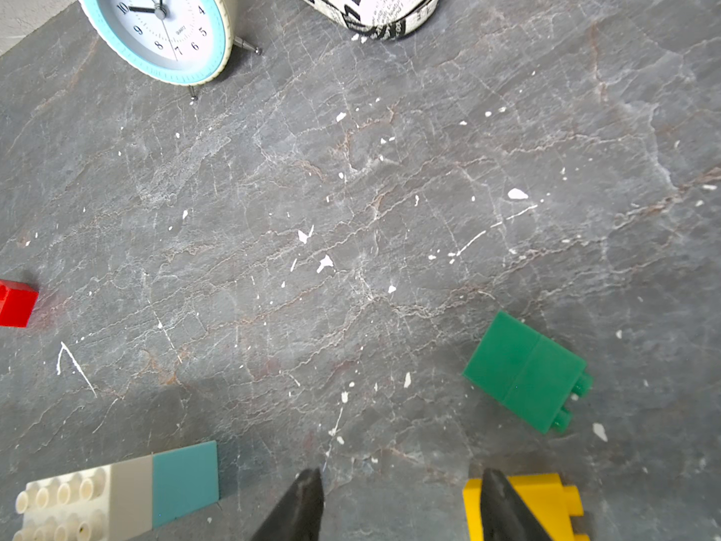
Is the loose yellow brick located at <550, 504> at a distance of less than 0.1 meters from the tips of the gripper fingers?
Answer:
yes
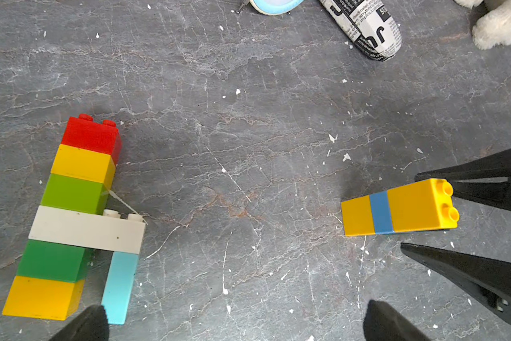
Is the lego column located at <77, 227> at a distance of less than 0.2 meters from the tips of the gripper fingers?
Answer:
yes
